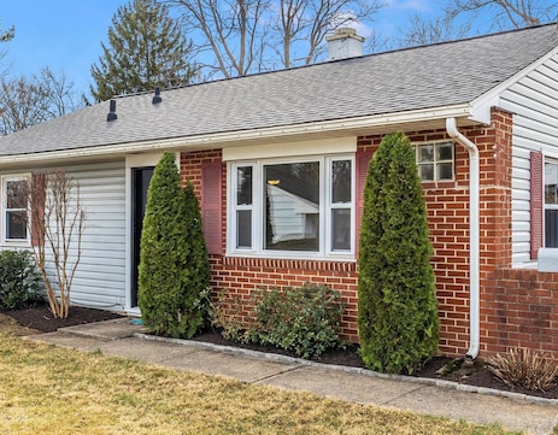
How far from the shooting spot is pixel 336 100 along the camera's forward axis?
7609 millimetres

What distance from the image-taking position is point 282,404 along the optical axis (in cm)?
513

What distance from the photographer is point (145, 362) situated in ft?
21.7

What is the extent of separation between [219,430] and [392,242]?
246 cm

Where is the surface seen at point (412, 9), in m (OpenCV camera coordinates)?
(5.13, -8.00, 23.74)

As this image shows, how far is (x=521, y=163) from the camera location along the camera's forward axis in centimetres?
686

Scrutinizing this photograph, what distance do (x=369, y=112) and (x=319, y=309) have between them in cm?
216

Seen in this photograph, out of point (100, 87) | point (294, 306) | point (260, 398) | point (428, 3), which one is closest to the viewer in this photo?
point (260, 398)

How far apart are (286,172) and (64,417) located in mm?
3931

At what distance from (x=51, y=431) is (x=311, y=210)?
391 cm

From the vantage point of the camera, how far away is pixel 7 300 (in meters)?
9.97

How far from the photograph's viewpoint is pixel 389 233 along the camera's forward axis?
19.6 ft

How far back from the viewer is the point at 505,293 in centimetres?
605

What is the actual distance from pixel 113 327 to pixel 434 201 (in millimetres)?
4800

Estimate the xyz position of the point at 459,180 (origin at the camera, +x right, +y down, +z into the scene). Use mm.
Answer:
(1837, -381, 6341)

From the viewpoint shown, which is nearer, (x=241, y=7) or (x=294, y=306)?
(x=294, y=306)

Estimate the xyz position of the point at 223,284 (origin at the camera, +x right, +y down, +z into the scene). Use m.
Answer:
(-0.72, 0.88, 8.14)

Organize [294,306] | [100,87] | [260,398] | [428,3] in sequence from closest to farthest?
[260,398] → [294,306] → [428,3] → [100,87]

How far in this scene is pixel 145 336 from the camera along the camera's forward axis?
7.94 m

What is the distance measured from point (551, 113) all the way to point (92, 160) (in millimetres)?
6802

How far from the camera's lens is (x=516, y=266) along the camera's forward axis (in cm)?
669

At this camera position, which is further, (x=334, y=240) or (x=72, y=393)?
(x=334, y=240)

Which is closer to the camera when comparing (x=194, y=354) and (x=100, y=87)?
(x=194, y=354)
